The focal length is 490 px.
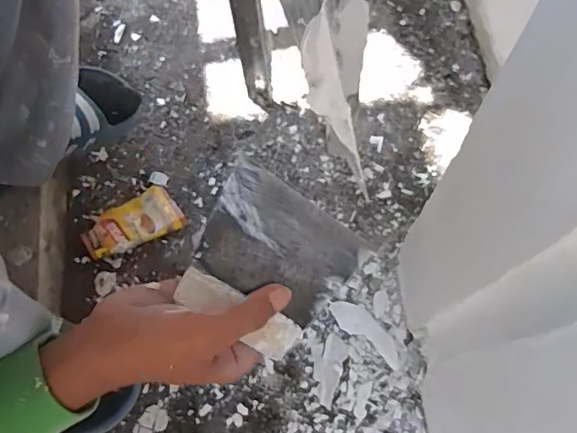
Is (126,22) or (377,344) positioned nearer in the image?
(377,344)

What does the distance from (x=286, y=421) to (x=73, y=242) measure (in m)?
0.332

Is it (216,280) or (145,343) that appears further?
(216,280)

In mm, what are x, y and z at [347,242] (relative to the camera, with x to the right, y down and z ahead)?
(39, 18, 330)

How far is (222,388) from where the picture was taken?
542 mm

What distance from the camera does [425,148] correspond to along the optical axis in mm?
631

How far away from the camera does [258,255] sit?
31.5 cm

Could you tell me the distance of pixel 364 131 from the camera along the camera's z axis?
0.649 m

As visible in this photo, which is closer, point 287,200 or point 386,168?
point 287,200

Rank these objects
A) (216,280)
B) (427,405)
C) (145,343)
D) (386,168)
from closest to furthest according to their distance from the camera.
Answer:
(145,343) → (216,280) → (427,405) → (386,168)

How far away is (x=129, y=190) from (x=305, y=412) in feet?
1.155

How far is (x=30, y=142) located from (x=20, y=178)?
4.9 centimetres

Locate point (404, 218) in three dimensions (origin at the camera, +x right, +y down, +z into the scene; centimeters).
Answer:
(13.9, 0.2, 58.8)

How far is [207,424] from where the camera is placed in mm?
529

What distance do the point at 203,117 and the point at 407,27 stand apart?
1.037ft

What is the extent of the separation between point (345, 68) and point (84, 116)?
11.64 inches

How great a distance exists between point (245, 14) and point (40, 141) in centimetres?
26.0

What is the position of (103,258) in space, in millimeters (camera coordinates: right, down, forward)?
(-227, 52, 607)

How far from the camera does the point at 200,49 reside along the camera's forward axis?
2.339 ft

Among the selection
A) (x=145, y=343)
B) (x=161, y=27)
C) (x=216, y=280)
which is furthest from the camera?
(x=161, y=27)

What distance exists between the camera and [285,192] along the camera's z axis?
1.041ft

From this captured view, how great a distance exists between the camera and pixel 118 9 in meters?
0.742

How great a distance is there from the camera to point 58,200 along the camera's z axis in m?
0.592
